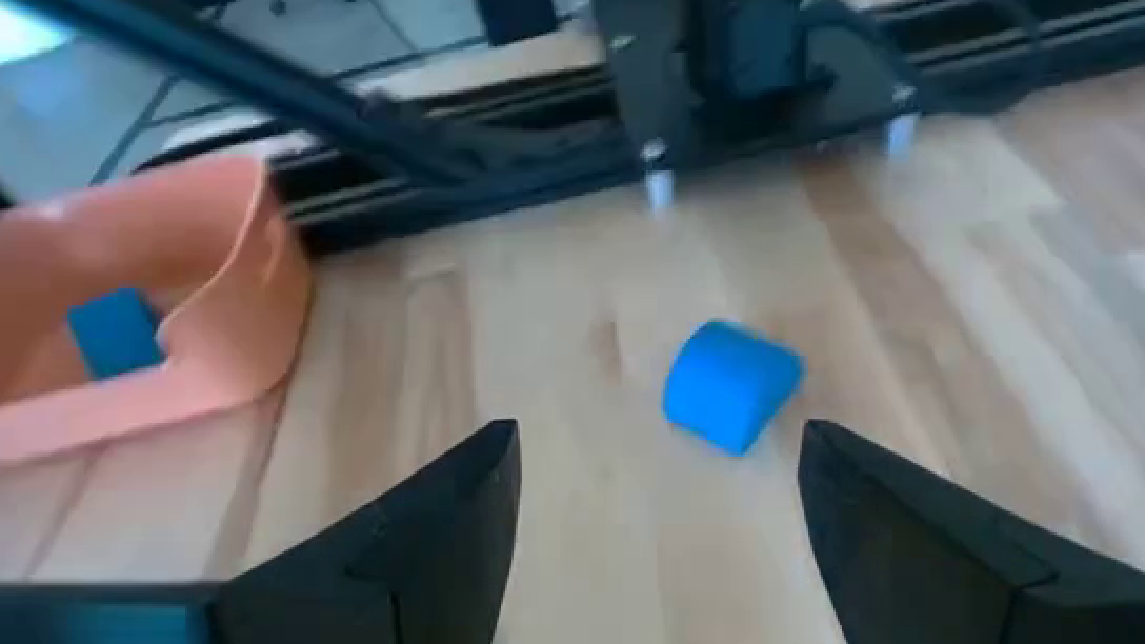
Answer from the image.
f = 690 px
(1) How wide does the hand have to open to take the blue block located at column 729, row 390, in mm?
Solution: 36 mm
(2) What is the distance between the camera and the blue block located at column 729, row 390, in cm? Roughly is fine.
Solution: 21 cm
